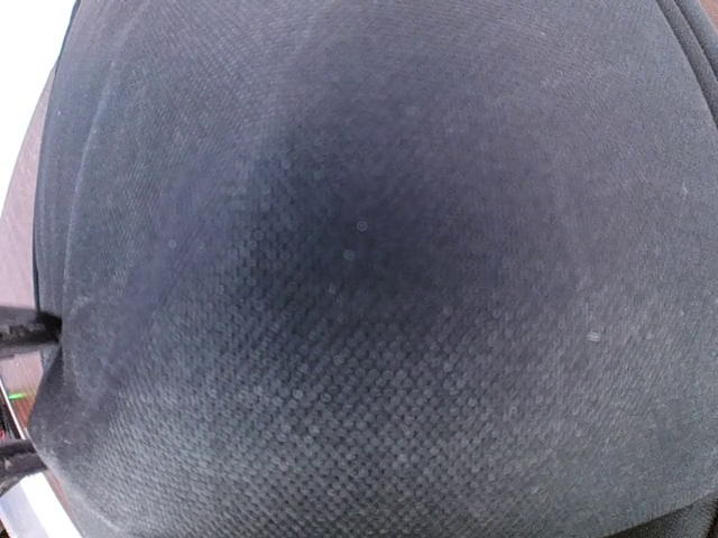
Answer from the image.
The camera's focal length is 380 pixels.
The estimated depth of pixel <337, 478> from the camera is 0.06 metres.
